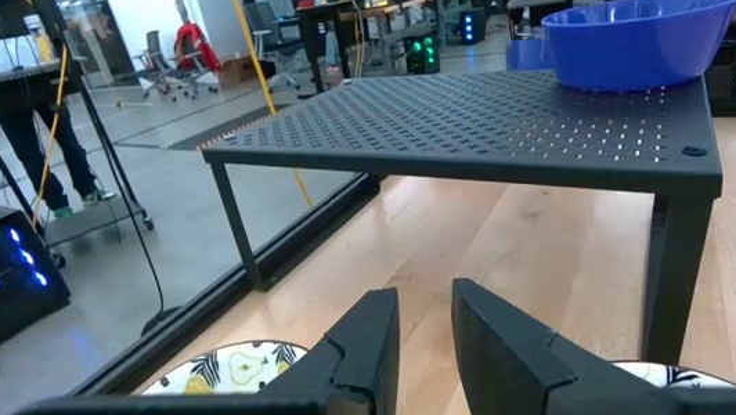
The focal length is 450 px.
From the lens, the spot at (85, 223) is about 242.9 cm away.
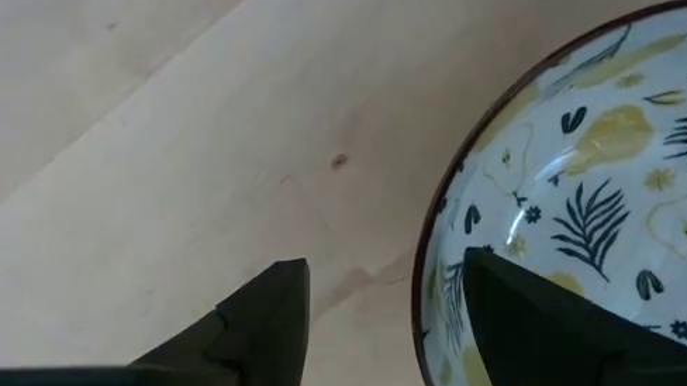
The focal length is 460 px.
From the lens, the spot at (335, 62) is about 13.7 cm away.
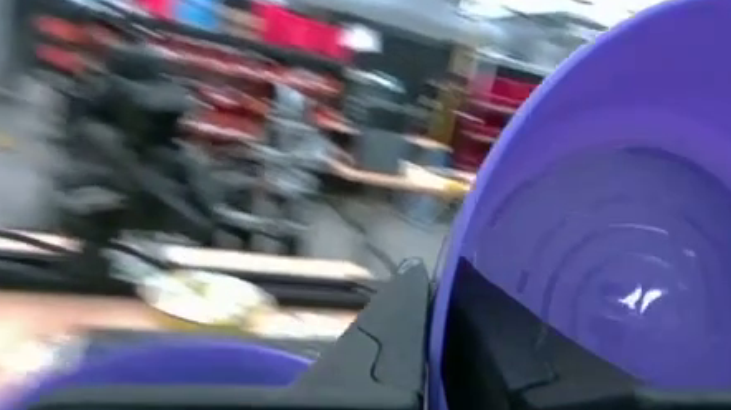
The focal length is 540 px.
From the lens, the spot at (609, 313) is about 13.2 cm away.
